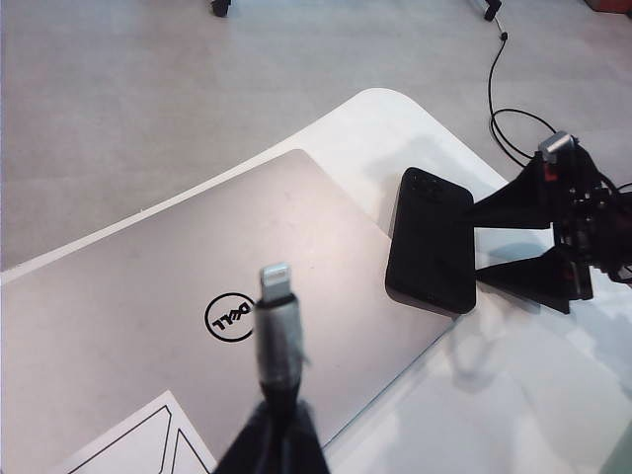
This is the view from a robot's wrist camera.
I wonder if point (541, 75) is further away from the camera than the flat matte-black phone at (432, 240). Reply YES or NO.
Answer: YES
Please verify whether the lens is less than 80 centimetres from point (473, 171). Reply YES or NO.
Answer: YES
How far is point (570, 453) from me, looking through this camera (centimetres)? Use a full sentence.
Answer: Point (570, 453) appears at a camera distance of 35.8 centimetres.
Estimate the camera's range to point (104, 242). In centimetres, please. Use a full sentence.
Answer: Looking through the camera, point (104, 242) is about 35.3 centimetres away.
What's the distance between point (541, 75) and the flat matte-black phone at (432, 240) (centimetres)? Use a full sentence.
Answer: The distance from point (541, 75) to the flat matte-black phone at (432, 240) is 192.7 centimetres.
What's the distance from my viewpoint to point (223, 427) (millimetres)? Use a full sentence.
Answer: Point (223, 427) is at a depth of 299 millimetres.
